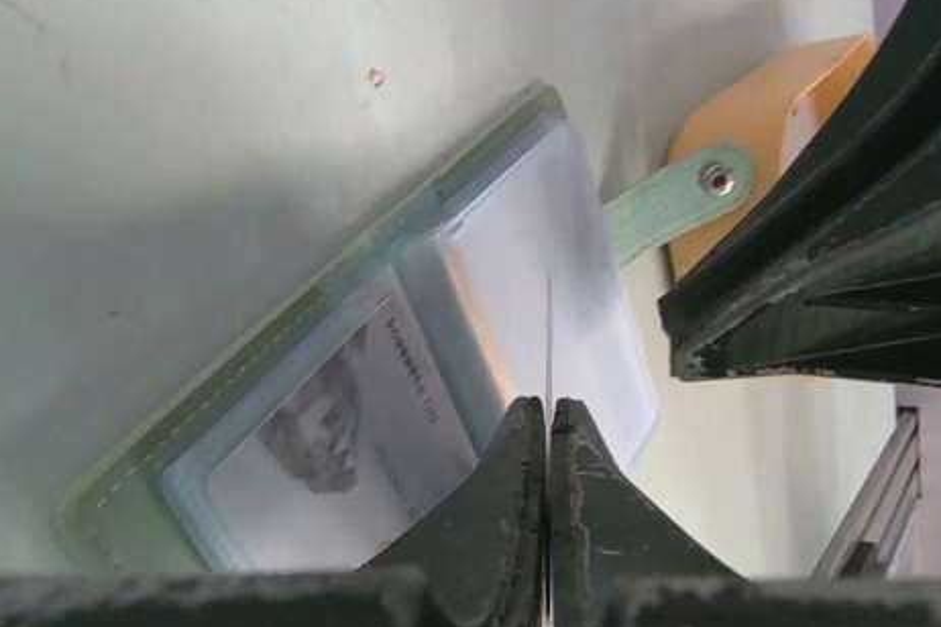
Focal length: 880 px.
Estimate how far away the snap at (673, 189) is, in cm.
27.2
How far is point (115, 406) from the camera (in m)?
0.13
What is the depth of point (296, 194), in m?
0.16
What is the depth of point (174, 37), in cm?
13.9
